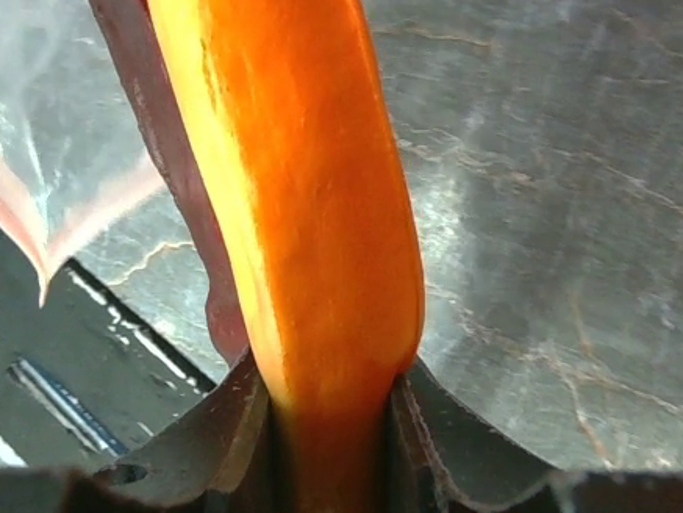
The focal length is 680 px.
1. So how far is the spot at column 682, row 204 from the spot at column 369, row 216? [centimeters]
14 cm
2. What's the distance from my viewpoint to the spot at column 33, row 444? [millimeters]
356 mm
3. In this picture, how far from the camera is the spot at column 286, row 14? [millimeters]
89 mm
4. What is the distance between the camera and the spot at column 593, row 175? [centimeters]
21 cm
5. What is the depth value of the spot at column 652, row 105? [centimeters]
20 cm
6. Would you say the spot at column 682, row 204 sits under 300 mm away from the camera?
yes
